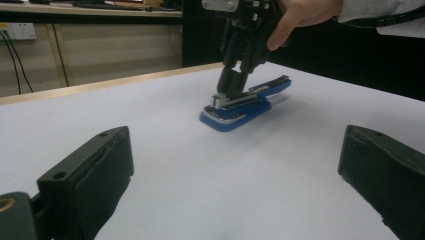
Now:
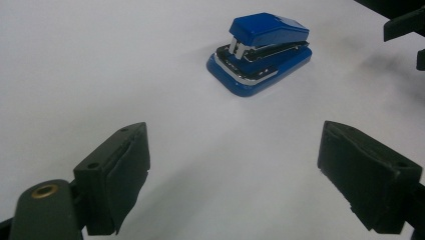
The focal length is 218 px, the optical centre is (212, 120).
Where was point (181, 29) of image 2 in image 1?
[179, 101]
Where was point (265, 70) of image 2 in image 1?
[236, 114]
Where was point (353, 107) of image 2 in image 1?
[305, 130]
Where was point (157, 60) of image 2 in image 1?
[166, 119]
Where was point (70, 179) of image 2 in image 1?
hidden
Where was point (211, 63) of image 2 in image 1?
[202, 116]
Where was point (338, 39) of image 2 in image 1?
[291, 94]
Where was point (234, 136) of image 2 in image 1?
[221, 152]
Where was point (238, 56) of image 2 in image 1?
[216, 107]
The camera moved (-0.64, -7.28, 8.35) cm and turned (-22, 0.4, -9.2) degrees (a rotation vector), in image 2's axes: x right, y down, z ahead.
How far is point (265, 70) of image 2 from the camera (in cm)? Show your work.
In image 1: (236, 114)
Lens distortion: small
With the camera's turn undone = (236, 114) rotated by (22, -0.4, 9.2) degrees = (244, 30)
Parallax in y = 30 - 70 = -40 px
Pixels from centre = 30 - 120 = -90 px
Depth = (focal length · move down - pixels from centre · move ahead) / parallax = (218 · (-7.28) - (-90) · 8.35) / (-40) = (-1587.04 - (-751.5)) / (-40) = -835.54 / (-40) = 20.9 cm
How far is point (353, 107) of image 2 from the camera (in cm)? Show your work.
In image 1: (305, 130)
Lens distortion: small
With the camera's turn undone = (305, 130) rotated by (22, -0.4, 9.2) degrees = (311, 60)
Parallax in y = 60 - 107 = -47 px
Pixels from centre = 60 - 120 = -60 px
Depth = (focal length · move down - pixels from centre · move ahead) / parallax = (218 · (-7.28) - (-60) · 8.35) / (-47) = (-1587.04 - (-501)) / (-47) = -1086.04 / (-47) = 23.1 cm
